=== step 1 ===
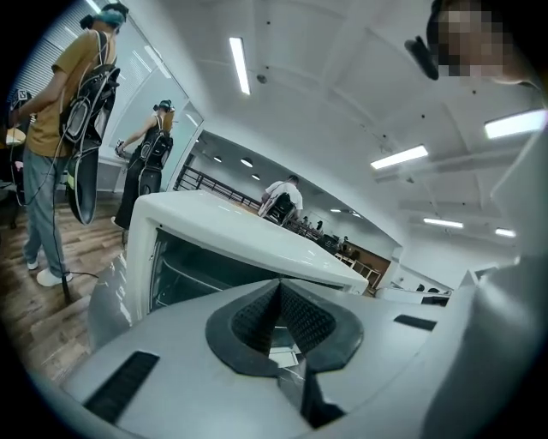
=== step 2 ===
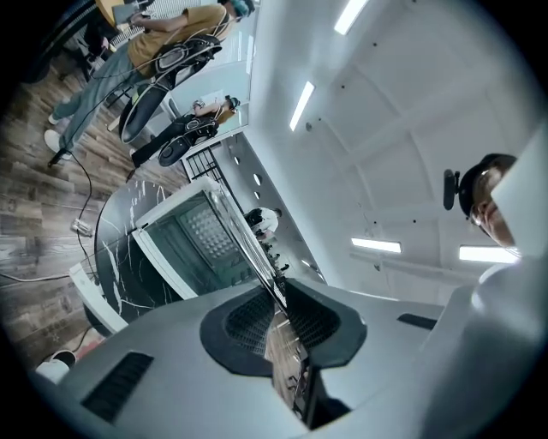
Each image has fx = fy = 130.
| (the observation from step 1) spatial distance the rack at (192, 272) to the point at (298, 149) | 364 cm |
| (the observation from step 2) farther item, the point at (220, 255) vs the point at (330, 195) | the point at (330, 195) |
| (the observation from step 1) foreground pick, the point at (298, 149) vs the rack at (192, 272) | the rack at (192, 272) |
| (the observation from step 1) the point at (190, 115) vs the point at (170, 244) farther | the point at (190, 115) |
